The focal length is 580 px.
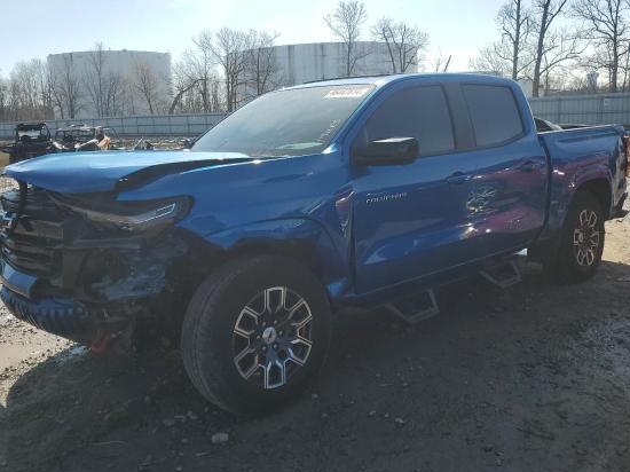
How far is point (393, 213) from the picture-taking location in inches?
145

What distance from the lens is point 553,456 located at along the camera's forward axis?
9.54 feet

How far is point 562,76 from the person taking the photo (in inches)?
2082

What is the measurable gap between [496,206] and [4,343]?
401 centimetres

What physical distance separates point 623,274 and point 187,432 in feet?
15.8

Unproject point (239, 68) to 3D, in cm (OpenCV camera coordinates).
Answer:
(-863, -1929, 6610)

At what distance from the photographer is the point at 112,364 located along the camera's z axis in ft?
13.2

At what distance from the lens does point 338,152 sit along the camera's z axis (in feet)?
11.5

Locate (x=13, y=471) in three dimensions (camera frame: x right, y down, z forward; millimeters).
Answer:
(-1504, 1173, 2882)

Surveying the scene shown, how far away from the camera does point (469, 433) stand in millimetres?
3131

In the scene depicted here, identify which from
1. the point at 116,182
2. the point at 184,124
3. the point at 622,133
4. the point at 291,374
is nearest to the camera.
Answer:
the point at 116,182

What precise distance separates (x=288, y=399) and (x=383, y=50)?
70130 millimetres

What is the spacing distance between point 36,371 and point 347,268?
2.31 m

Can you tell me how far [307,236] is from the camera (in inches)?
131

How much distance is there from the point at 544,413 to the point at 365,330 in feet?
5.24

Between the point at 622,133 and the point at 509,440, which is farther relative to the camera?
the point at 622,133

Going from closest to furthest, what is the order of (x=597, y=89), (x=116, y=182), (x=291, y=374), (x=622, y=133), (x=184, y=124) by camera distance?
(x=116, y=182)
(x=291, y=374)
(x=622, y=133)
(x=184, y=124)
(x=597, y=89)

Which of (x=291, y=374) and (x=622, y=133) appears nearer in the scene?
(x=291, y=374)

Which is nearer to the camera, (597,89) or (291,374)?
(291,374)

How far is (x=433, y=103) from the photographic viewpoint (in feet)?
13.8

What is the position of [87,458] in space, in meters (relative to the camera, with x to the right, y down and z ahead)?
(-1.17, 1.15, 2.98)

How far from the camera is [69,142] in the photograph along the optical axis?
22.7 m

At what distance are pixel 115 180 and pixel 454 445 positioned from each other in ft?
7.20
